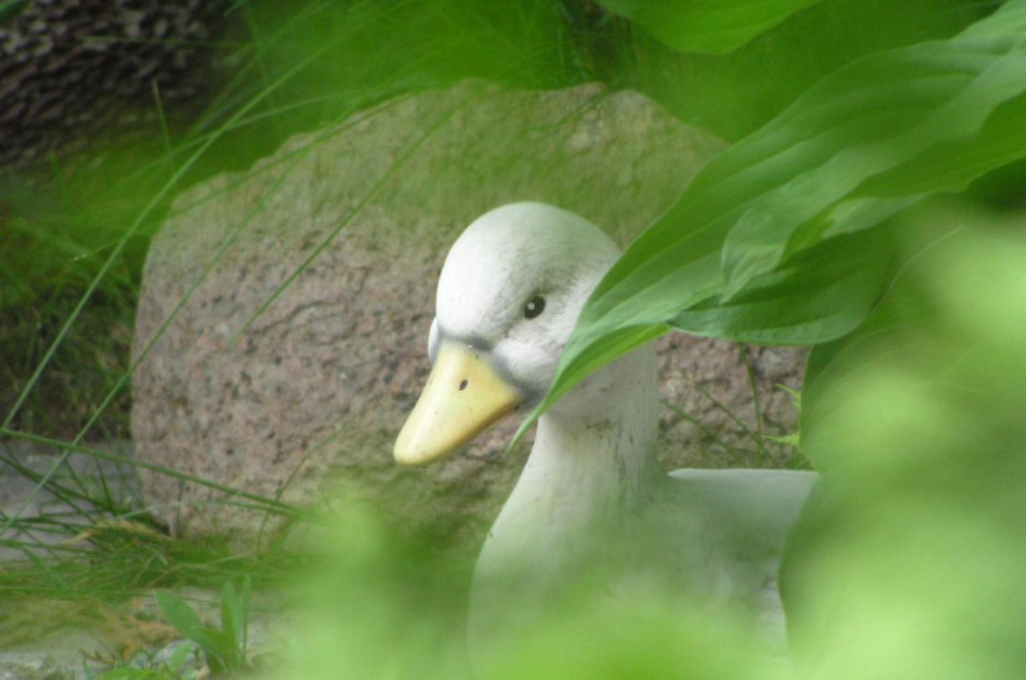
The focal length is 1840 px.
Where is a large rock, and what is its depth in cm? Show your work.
Pixel: (361, 301)
Opposite edges: (138, 391), (719, 143)
Size in pixels = √((719 - 138)² + (391 - 143)²) = 632 px
Actual size ≈ 28.3 cm
Distance = focal length · actual size / size in pixels = 1840 · 28.3 / 632 = 82.4 cm
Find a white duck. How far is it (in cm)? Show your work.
Pixel: (581, 439)
Opposite edges: (449, 253), (776, 634)
Size in pixels = √((776 - 449)² + (634 - 253)²) = 502 px
Actual size ≈ 15.9 cm
Distance = focal length · actual size / size in pixels = 1840 · 15.9 / 502 = 58.3 cm
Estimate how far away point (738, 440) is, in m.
0.796
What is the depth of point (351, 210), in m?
0.831
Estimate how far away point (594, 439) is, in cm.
59.8
